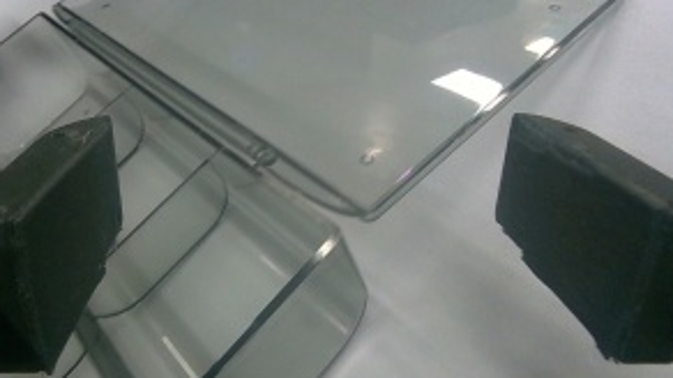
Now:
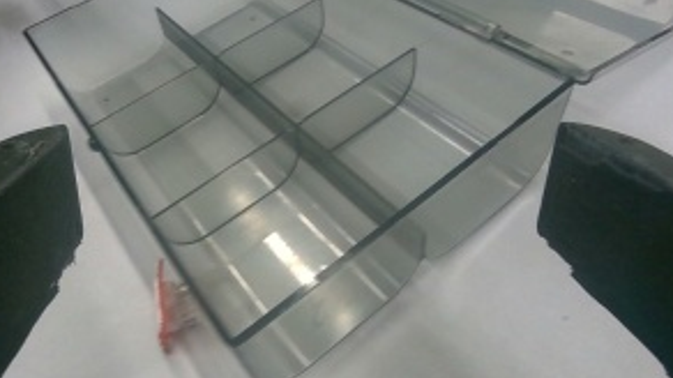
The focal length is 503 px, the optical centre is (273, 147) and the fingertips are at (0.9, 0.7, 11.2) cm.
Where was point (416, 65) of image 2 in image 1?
[221, 174]
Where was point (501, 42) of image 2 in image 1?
[268, 169]
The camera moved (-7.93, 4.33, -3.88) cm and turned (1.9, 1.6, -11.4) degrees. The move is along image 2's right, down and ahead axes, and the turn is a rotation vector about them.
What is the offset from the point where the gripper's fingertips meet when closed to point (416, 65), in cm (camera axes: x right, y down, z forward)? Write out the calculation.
In image 1: (221, 174)
Lens distortion: small
With the camera's turn undone = (221, 174) rotated by (-1.9, -1.6, 11.4) degrees = (201, 178)
Shift in x = 201 - 416 = -215 px
Pixels from centre = 201 - 273 = -72 px
Depth = (focal length * move right - pixels from centre * move ahead) / shift = (503 * (-7.93) - (-72) * (-3.88)) / (-215) = (-3988.79 - 279.36) / (-215) = -4268.15 / (-215) = 19.9 cm
Right of the camera = (x - centre x) * depth / focal length = (416 - 273) * 19.9 / 503 = 5.7 cm
Down from the camera = (y - centre y) * depth / focal length = (65 - 147) * 19.9 / 503 = -3.2 cm
From the fingertips = (right, down, depth) - fingertips = (5.7, -3.2, 19.9) - (0.9, 0.7, 11.2) = (4.8, -3.9, 8.7) cm
If I closed now, would that point be between the fingertips? no
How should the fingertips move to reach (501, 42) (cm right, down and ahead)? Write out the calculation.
In image 1: (268, 169)
Lens distortion: small
With the camera's turn undone = (268, 169) rotated by (-1.9, -1.6, 11.4) degrees = (248, 183)
Shift in x = 248 - 501 = -253 px
Pixels from centre = 248 - 273 = -25 px
Depth = (focal length * move right - pixels from centre * move ahead) / shift = (503 * (-7.93) - (-25) * (-3.88)) / (-253) = (-3988.79 - 97) / (-253) = -4085.79 / (-253) = 16.1 cm
Right of the camera = (x - centre x) * depth / focal length = (501 - 273) * 16.1 / 503 = 7.3 cm
Down from the camera = (y - centre y) * depth / focal length = (42 - 147) * 16.1 / 503 = -3.4 cm
From the fingertips = (right, down, depth) - fingertips = (7.3, -3.4, 16.1) - (0.9, 0.7, 11.2) = (6.4, -4.1, 4.9) cm
If I closed now, would that point be between the fingertips? no
